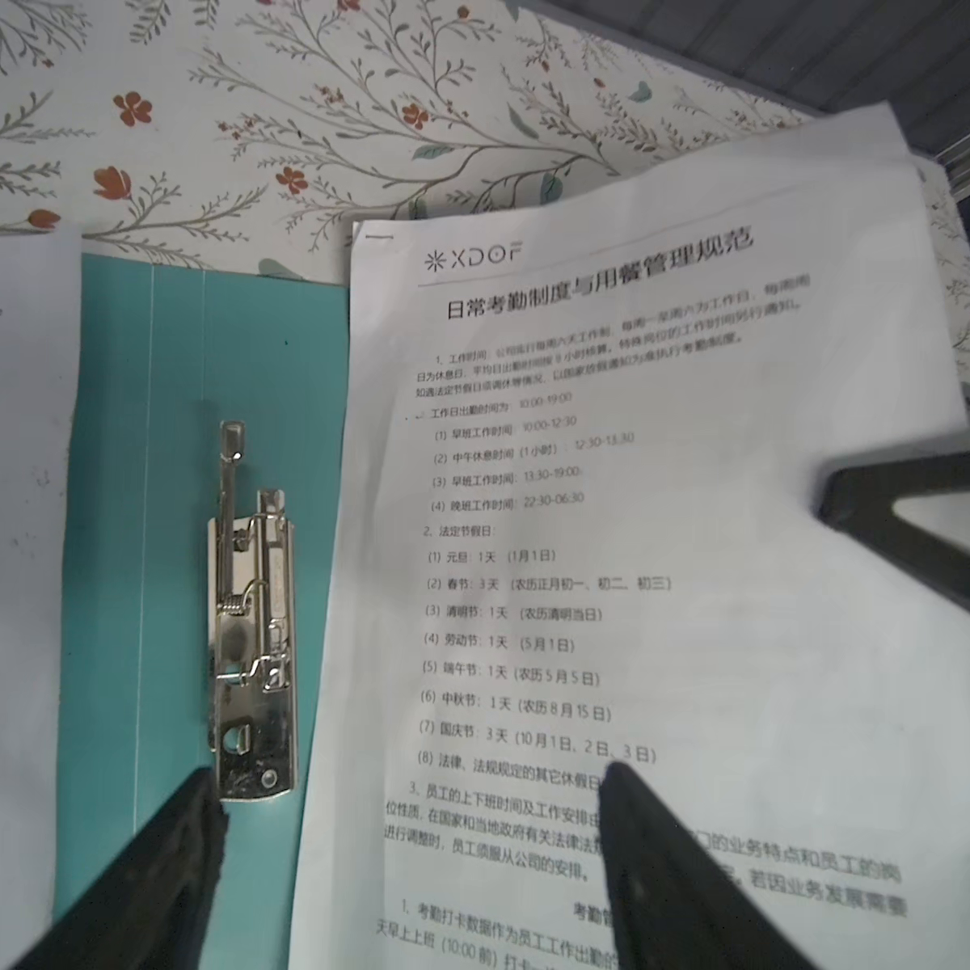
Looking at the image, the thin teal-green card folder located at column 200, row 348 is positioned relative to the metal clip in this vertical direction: up.
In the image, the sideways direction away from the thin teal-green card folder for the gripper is right.
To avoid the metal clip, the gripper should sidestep right.
